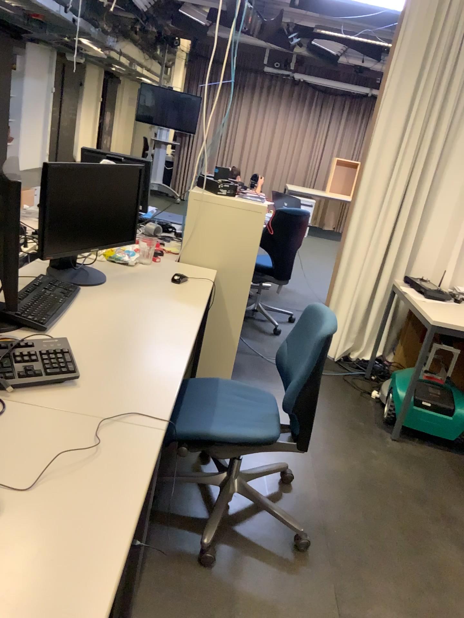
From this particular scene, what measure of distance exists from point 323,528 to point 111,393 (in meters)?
1.23

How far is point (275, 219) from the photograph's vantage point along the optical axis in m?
3.68

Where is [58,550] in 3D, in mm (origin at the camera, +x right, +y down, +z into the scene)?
(-297, 414, 873)

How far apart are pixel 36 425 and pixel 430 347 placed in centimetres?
219

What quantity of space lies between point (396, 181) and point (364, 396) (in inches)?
56.4

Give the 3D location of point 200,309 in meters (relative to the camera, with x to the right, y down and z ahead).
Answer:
(-0.14, 0.01, 2.17)

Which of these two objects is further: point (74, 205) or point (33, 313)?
point (74, 205)

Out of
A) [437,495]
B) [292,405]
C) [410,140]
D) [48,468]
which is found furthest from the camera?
[410,140]

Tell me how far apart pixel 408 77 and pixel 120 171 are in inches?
80.2

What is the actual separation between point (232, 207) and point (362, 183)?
46.1 inches

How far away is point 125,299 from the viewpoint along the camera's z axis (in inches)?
82.9

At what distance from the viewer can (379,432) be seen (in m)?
2.95

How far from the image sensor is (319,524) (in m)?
2.15

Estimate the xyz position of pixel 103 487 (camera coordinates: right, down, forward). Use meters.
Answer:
(-0.26, 0.36, 1.03)

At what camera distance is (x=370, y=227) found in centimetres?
348

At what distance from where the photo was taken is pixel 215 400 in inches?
80.7

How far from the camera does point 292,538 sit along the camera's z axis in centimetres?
201

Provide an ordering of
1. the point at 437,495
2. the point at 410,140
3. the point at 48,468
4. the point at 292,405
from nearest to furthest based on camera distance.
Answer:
the point at 48,468
the point at 292,405
the point at 437,495
the point at 410,140

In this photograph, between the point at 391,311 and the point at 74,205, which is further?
the point at 391,311

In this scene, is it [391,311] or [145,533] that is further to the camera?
[391,311]

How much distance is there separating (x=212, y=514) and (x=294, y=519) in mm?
403

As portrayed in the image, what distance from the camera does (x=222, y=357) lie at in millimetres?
3027

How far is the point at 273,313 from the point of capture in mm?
4547
